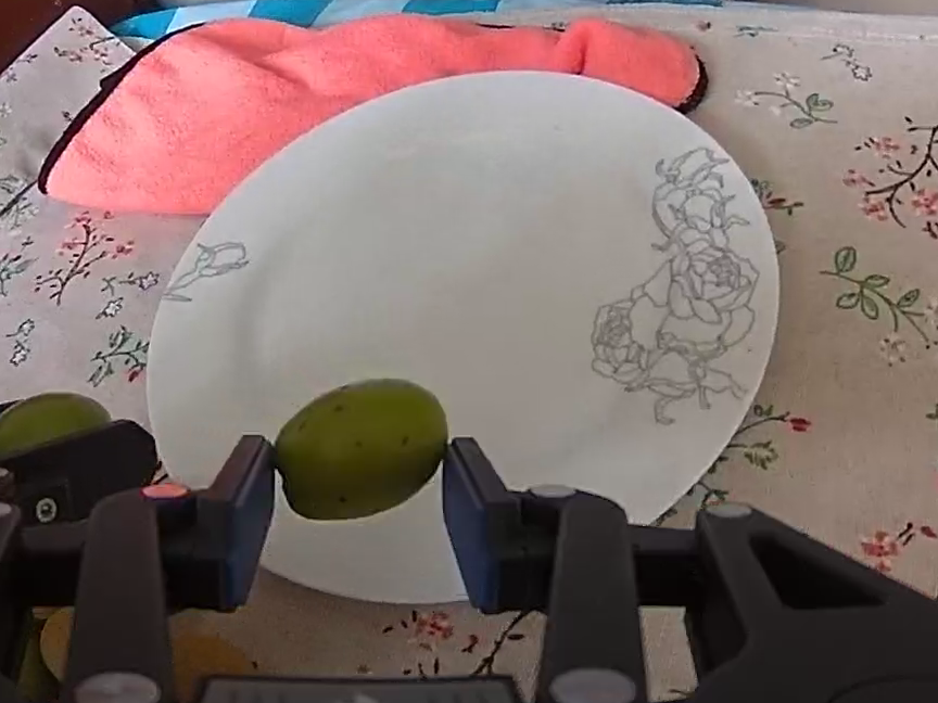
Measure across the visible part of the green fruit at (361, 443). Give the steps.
True size ≈ 2.4 cm
Opposite edges: (350, 384), (376, 513)
Size in the image = √((376 - 350)² + (513 - 384)²) = 132 px
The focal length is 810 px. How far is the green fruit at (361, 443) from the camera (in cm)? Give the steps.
Distance = focal length · true size / size in the image = 810 · 2.4 / 132 = 14.7 cm
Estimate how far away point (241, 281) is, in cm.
28.8
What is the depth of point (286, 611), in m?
0.208
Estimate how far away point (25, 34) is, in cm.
47.2
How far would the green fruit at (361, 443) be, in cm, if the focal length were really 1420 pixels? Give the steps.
Distance = focal length · true size / size in the image = 1420 · 2.4 / 132 = 25.8 cm
